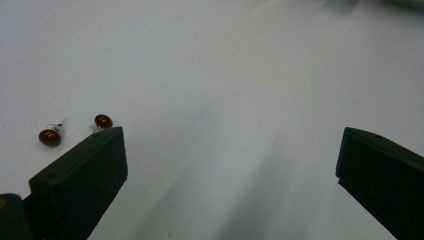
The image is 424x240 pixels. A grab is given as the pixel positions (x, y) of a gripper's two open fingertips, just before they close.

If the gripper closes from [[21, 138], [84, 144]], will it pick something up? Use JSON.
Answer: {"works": true}

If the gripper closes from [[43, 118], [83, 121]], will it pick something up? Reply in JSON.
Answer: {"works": false, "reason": "slips"}

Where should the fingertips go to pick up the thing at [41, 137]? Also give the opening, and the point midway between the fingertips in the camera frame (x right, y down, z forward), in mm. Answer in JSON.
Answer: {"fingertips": [[17, 133], [92, 142]], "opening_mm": 46, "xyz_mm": [-98, 11, 135]}

